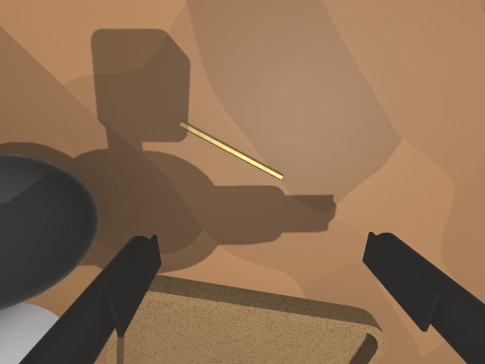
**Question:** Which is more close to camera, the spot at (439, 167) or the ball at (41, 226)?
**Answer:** It's the ball at (41, 226).

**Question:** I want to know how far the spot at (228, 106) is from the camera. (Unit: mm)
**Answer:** Approximately 102 mm.

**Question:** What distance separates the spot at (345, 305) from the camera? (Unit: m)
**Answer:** I'd say 0.154 m.

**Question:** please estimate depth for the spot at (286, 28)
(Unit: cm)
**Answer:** Somewhere near 9.1 cm.

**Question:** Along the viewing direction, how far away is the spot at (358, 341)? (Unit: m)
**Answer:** About 0.165 m from the camera.

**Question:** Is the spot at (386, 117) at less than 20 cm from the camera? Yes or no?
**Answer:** yes

